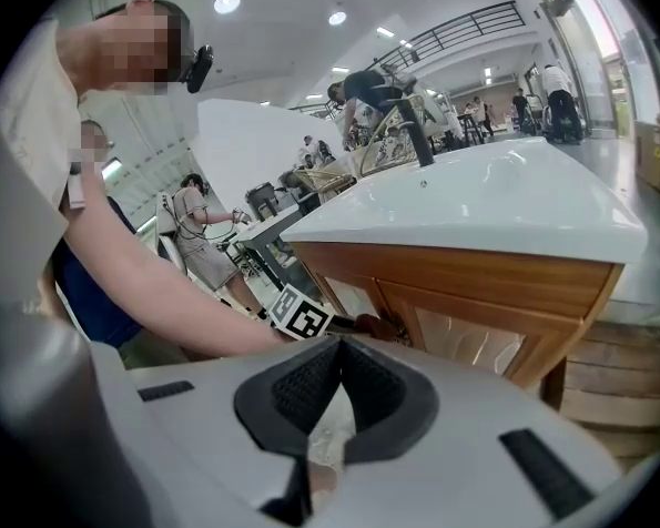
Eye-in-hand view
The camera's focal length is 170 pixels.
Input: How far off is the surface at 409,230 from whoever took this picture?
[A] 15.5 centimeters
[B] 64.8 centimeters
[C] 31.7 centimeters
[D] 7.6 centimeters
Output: A
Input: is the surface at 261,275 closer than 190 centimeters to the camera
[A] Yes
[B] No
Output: B
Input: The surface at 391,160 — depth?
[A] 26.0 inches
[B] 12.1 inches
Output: A
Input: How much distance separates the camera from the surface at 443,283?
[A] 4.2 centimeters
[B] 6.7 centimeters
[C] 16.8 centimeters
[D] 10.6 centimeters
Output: C
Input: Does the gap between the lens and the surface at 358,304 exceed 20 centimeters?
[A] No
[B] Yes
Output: B
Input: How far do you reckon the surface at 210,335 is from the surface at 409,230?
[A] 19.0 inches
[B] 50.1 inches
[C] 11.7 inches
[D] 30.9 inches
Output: C
